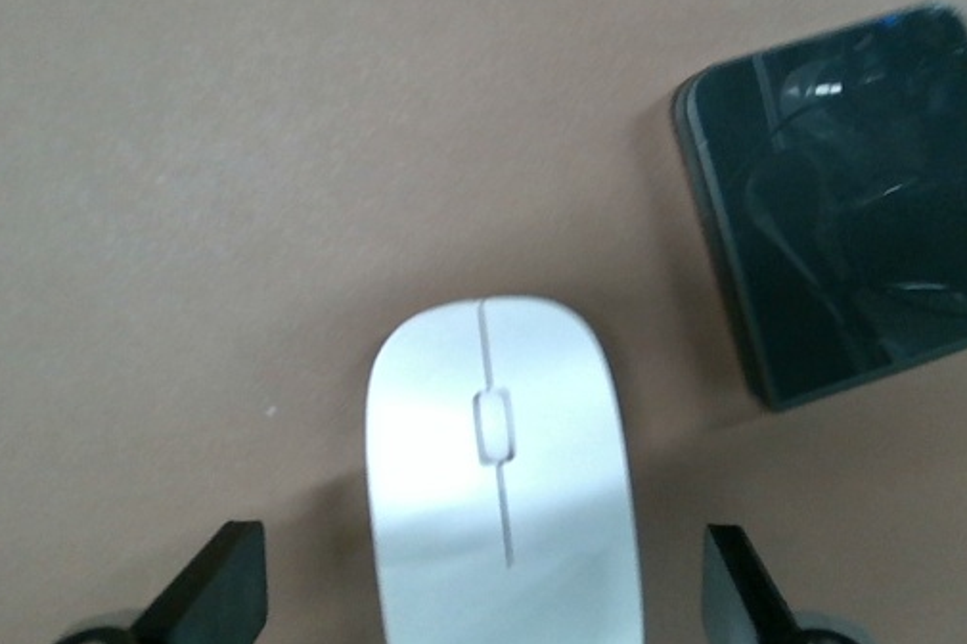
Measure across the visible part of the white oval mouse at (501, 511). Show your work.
True size: about 5.7 cm
Opposite edges: (374, 524), (631, 498)
Size in the image = sqrt((631 - 374)^2 + (524 - 498)^2) = 258 px
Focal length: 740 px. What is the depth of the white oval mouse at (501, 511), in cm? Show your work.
Distance from the camera = focal length * true size / size in the image = 740 * 5.7 / 258 = 16.3 cm
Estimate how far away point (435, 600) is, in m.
0.162
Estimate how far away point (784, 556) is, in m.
0.193
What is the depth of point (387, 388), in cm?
16.5
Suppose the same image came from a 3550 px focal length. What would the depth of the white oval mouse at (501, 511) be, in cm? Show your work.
Distance from the camera = focal length * true size / size in the image = 3550 * 5.7 / 258 = 78.4 cm
